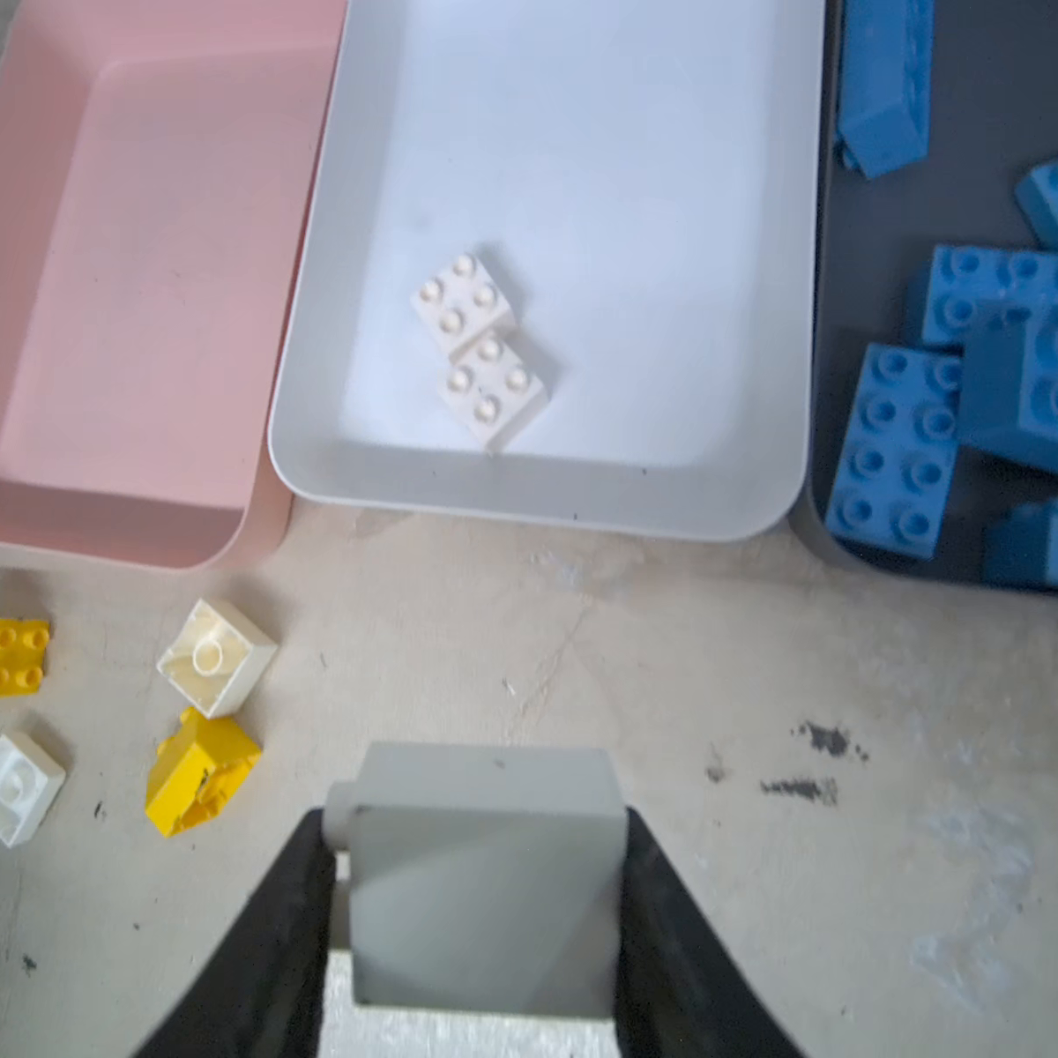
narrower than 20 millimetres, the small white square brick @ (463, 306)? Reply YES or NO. NO
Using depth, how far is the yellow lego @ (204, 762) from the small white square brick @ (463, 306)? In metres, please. roughly 0.190 metres
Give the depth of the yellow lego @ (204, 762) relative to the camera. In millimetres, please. Estimated at 218 millimetres.
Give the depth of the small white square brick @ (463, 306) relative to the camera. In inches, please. 9.4 inches, roughly.
